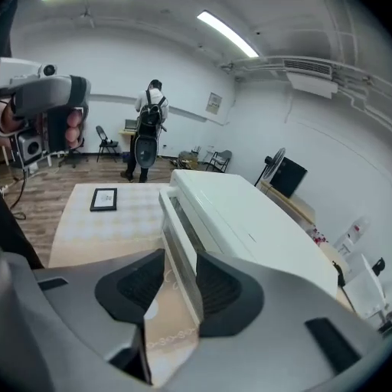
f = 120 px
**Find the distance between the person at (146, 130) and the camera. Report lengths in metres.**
about 1.25 m

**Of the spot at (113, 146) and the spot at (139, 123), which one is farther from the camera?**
the spot at (113, 146)

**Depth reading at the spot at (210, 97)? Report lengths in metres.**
about 2.62 m

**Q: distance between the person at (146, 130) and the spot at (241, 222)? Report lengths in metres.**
about 1.53 m

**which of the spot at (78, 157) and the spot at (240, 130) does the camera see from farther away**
the spot at (240, 130)

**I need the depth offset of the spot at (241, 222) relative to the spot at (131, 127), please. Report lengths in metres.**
about -1.85 m

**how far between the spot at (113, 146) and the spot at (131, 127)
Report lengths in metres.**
about 0.57 m

